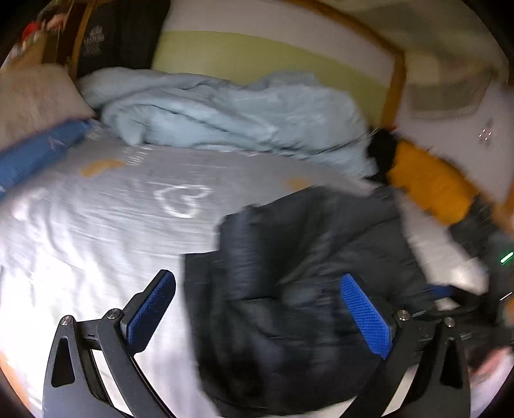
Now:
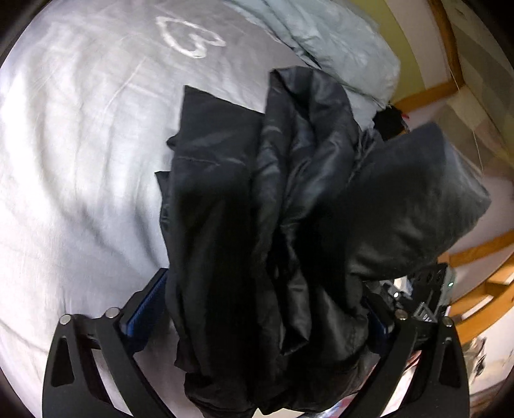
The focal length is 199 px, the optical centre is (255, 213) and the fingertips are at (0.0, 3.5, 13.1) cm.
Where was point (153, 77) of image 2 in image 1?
[170, 245]
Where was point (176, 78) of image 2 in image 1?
[184, 240]
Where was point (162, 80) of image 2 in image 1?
[176, 245]
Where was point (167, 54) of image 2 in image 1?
[173, 223]
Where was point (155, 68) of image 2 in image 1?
[170, 238]
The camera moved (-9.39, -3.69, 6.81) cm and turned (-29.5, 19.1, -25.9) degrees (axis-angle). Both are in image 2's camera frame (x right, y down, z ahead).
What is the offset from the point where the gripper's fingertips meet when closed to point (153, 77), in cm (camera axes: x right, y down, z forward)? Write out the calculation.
In image 1: (170, 245)
Lens distortion: too large to triangulate
Estimated depth ≈ 11.8 cm
Right of the camera ≈ -8.4 cm
Down from the camera ≈ -11.3 cm
From the fingertips = (right, down, depth) - fingertips = (-8.4, -11.3, 11.8) - (0.0, 3.5, 13.1) = (-8.4, -14.8, -1.3) cm
Between the fingers? no
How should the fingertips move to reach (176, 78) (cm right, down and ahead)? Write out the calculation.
In image 1: (184, 240)
Lens distortion: too large to triangulate
Estimated depth ≈ 13.7 cm
Right of the camera ≈ -7.1 cm
Down from the camera ≈ -12.1 cm
From the fingertips = (right, down, depth) - fingertips = (-7.1, -12.1, 13.7) - (0.0, 3.5, 13.1) = (-7.1, -15.6, 0.6) cm
Between the fingers? no
